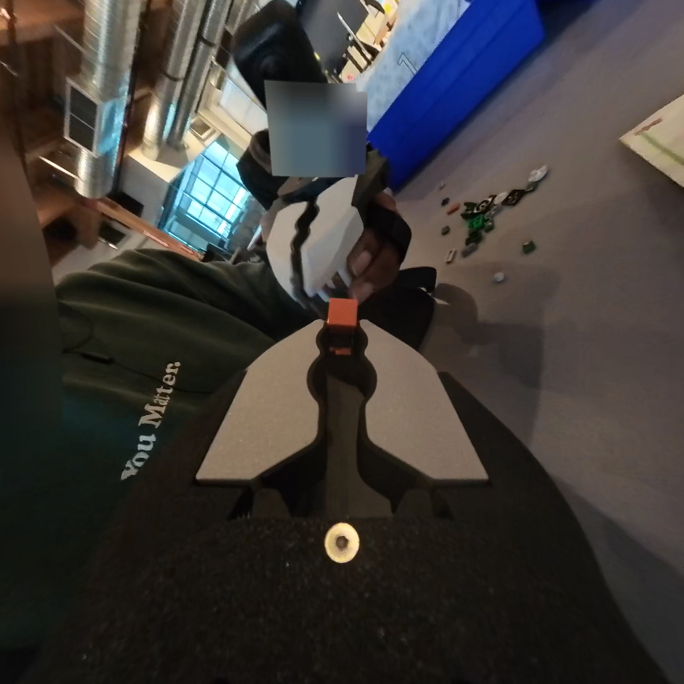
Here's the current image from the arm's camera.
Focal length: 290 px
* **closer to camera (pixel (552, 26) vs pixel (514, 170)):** pixel (514, 170)
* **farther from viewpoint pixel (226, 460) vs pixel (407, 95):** pixel (407, 95)
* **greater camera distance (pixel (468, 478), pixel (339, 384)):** pixel (339, 384)
